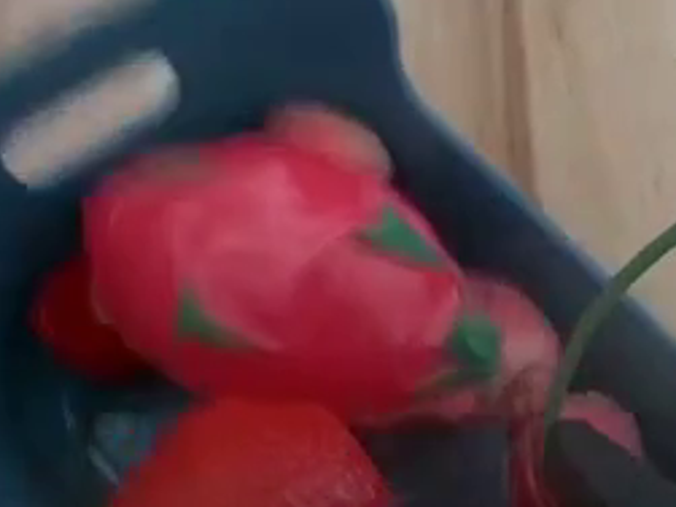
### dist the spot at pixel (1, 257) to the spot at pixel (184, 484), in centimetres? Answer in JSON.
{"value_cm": 6.7}

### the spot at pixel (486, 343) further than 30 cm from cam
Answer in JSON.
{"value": false}

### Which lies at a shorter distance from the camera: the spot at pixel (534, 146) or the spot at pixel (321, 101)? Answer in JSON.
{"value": "spot at pixel (321, 101)"}

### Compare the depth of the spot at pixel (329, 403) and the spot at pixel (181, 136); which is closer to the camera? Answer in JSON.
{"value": "spot at pixel (329, 403)"}

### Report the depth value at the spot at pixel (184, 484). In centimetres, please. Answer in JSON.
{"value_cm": 12.1}

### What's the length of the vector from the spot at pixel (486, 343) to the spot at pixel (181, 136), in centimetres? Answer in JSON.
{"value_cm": 7.3}

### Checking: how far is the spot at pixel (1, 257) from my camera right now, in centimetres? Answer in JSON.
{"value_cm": 16.6}

